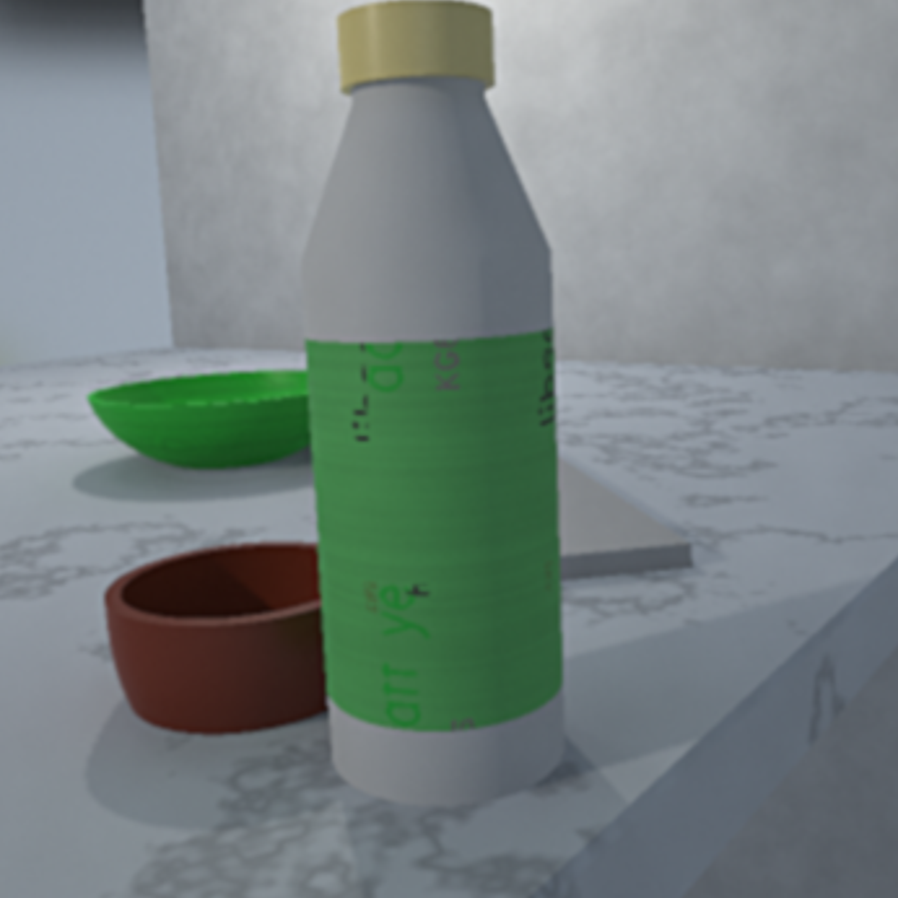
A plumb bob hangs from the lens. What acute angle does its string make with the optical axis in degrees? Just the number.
79

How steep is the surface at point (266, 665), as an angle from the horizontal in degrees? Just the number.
86

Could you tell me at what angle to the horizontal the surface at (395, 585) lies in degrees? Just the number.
90

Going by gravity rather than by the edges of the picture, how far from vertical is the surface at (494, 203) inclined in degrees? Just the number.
22

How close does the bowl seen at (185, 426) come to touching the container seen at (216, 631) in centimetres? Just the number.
20.3

